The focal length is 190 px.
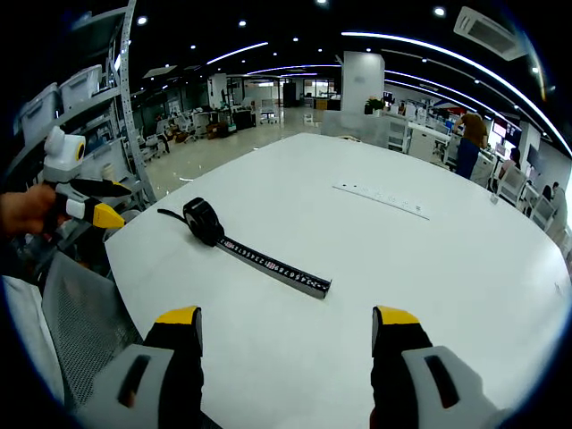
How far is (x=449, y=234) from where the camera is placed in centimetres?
35.9

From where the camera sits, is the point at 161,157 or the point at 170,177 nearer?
the point at 170,177

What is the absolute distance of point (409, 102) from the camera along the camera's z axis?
14.068 feet

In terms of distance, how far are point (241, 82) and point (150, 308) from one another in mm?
6784

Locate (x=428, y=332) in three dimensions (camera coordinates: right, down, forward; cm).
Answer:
(21.5, 17.3, 19.4)

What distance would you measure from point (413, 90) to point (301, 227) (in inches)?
267.89

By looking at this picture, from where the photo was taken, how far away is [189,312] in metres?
0.090

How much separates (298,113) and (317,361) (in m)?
6.144

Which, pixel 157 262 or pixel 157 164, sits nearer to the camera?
pixel 157 262

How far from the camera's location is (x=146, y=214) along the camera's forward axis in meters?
0.452

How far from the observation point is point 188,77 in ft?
13.902

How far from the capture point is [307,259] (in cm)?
32.8

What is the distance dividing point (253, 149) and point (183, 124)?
2.864 m

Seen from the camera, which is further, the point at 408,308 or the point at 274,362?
the point at 408,308

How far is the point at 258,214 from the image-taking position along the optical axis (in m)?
0.433

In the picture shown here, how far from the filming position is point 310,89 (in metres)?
5.216

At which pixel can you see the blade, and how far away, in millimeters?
(273, 263), 309 millimeters

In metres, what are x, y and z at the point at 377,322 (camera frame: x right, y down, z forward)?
(0.051, 0.059, 0.089)
